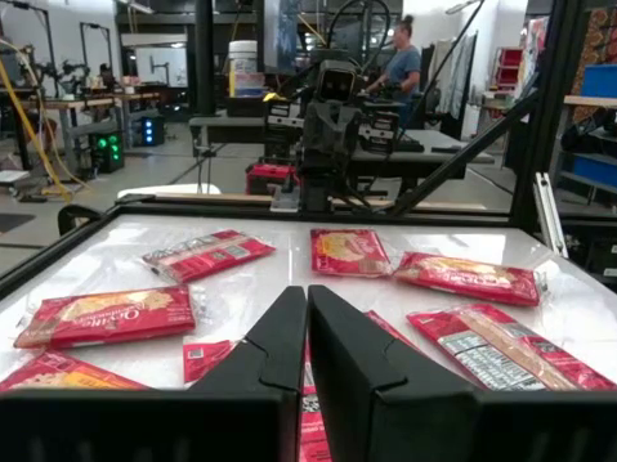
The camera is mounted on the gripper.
How much do the fingers need to go left or right to get in line with the popcorn bag located at (510, 358) (inches)? Digits only. Positive means right.
7.7
Would the gripper have to move left or right to meet the red bag located at (481, 281)?
right
From the tips of the fingers, how far forward along the approach axis is the red bag located at (481, 281) (inches)? Digits only.
13.6
need the TCP aimed at the popcorn bag located at (510, 358), camera frame up or down?
down
How far ahead of the fingertips, in the direction they point, is the popcorn bag located at (510, 358) (inches)? Digits only.
7.9
